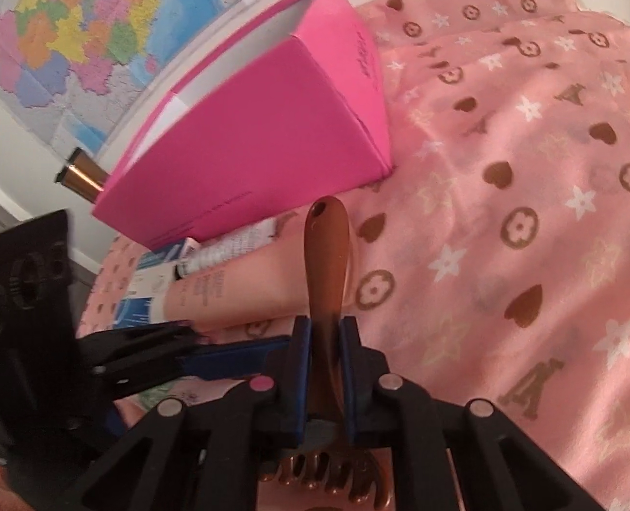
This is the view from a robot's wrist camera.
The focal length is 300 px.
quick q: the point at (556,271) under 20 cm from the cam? Yes
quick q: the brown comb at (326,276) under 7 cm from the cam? No
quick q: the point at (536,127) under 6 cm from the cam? No
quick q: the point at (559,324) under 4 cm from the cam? No
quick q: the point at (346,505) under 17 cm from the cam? Yes
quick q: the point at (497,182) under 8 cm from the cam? No
